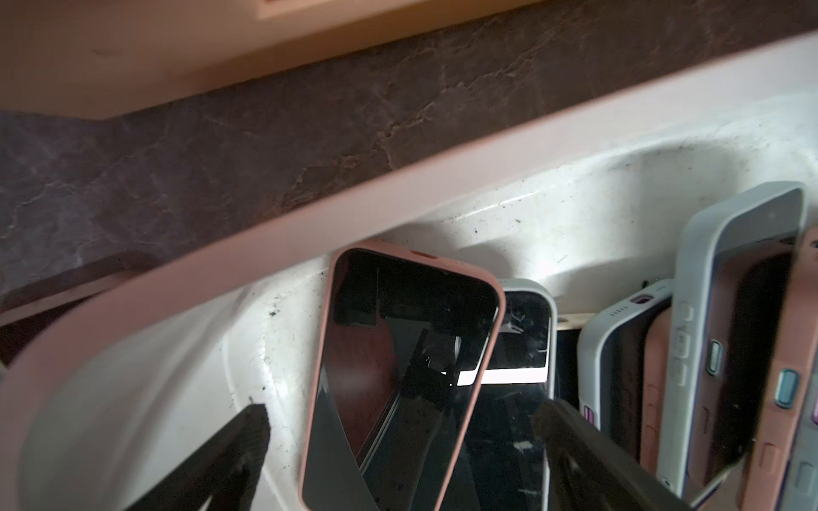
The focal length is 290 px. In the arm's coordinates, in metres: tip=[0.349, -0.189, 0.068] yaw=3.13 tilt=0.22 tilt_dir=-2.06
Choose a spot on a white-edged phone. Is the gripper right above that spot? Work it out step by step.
White-edged phone: at (612, 336)
Where the gripper would land: (395, 330)
Error right in the image ≈ 0.092 m
Error up in the image ≈ 0.008 m, after correcting for the viewing angle (in raw pixels, the point is below the landing spot)
Image right, in the arm's axes = (cos(yaw), sin(yaw)) = (cos(3.13), sin(3.13)) = (-1.000, 0.012)
Image up, in the arm's axes = (-sin(yaw), cos(yaw)) = (-0.012, -1.000)
Move = error right · image right + error up · image up = 0.092 · (-1.000, 0.012) + 0.008 · (-0.012, -1.000) = (-0.092, -0.007) m
New position = tip + move = (0.349, -0.189) + (-0.092, -0.007) = (0.257, -0.196) m
Length of the move = √((-0.092)² + (-0.007)²) = 0.092 m
Lined up (within 0.02 m)? 0.092 ≥ 0.02, so no
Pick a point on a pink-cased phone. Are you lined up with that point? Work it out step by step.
Pink-cased phone: at (421, 259)
Where the gripper would land: (395, 330)
Error right in the image ≈ 0.010 m
Error up in the image ≈ 0.040 m
Image right, in the arm's axes = (cos(yaw), sin(yaw)) = (cos(3.13), sin(3.13)) = (-1.000, 0.012)
Image up, in the arm's axes = (-sin(yaw), cos(yaw)) = (-0.012, -1.000)
Move = error right · image right + error up · image up = 0.010 · (-1.000, 0.012) + 0.040 · (-0.012, -1.000) = (-0.010, -0.040) m
New position = tip + move = (0.349, -0.189) + (-0.010, -0.040) = (0.339, -0.229) m
Length of the move = √((-0.010)² + (-0.040)²) = 0.041 m
Lined up (within 0.02 m)? 0.041 ≥ 0.02, so no
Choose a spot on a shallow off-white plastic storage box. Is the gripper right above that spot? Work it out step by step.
Shallow off-white plastic storage box: at (563, 203)
Where the gripper would land: (395, 330)
Error right in the image ≈ 0.080 m
Error up in the image ≈ 0.059 m
Image right, in the arm's axes = (cos(yaw), sin(yaw)) = (cos(3.13), sin(3.13)) = (-1.000, 0.012)
Image up, in the arm's axes = (-sin(yaw), cos(yaw)) = (-0.012, -1.000)
Move = error right · image right + error up · image up = 0.080 · (-1.000, 0.012) + 0.059 · (-0.012, -1.000) = (-0.081, -0.058) m
New position = tip + move = (0.349, -0.189) + (-0.081, -0.058) = (0.268, -0.247) m
Length of the move = √((-0.081)² + (-0.058)²) = 0.100 m
Lined up (within 0.02 m)? 0.100 ≥ 0.02, so no
